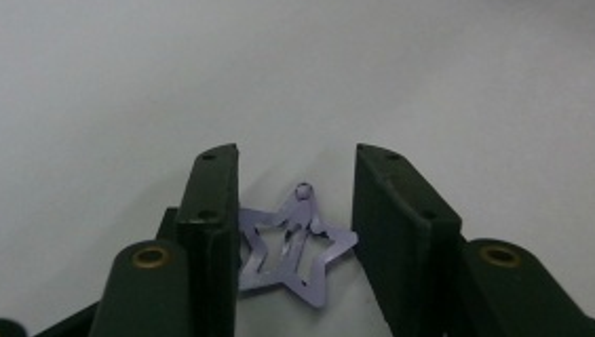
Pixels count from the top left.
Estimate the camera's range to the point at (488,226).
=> approximately 12 centimetres
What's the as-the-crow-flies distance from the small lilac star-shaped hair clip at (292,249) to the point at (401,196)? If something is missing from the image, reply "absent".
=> approximately 3 centimetres
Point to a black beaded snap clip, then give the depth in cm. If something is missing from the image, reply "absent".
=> absent
